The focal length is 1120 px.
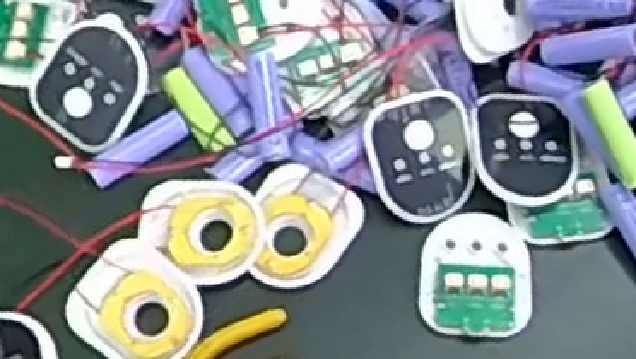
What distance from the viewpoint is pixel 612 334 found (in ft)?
1.613

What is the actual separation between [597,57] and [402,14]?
9.3 centimetres

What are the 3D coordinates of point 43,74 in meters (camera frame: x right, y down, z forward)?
(-0.128, -0.049, 0.532)

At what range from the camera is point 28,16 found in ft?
1.798

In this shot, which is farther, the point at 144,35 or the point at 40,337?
the point at 144,35

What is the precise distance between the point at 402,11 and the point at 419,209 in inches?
3.75

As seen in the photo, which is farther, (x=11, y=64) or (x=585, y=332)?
(x=11, y=64)

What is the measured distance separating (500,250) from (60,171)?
8.01 inches

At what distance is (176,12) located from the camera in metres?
0.531

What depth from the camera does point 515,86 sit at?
526mm

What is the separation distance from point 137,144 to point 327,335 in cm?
12.5

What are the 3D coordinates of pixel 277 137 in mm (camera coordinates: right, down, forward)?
(-18, -19, 512)

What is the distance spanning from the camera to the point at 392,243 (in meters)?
0.510

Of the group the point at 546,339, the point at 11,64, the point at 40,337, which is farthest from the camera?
the point at 11,64

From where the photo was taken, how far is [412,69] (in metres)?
0.528

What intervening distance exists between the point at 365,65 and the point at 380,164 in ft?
0.175

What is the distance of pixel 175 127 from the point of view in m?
0.522

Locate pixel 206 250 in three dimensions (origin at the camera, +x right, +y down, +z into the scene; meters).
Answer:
(-0.050, 0.032, 0.503)

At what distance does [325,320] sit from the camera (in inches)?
19.48

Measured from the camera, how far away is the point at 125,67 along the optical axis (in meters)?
0.519

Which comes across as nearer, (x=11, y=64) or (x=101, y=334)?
(x=101, y=334)

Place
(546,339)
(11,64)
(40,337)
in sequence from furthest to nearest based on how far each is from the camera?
(11,64) → (546,339) → (40,337)

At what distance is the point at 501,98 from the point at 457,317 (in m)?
0.107
